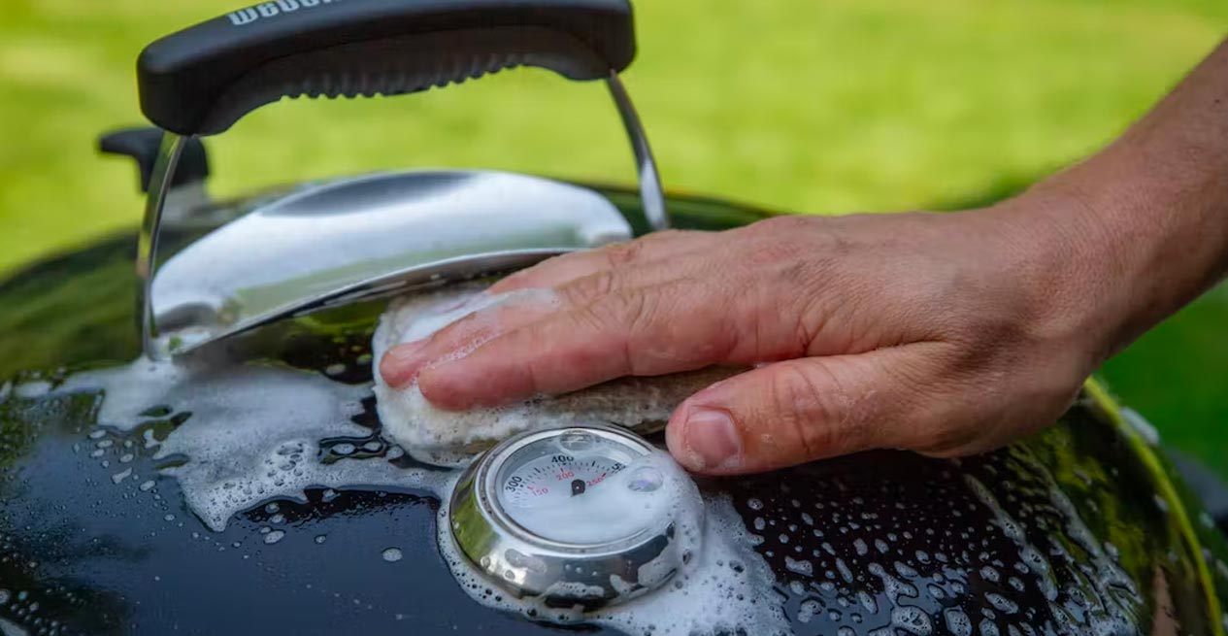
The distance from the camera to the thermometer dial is 428 mm.
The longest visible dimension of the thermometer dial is 61 mm.
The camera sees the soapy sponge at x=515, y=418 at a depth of 466 mm.
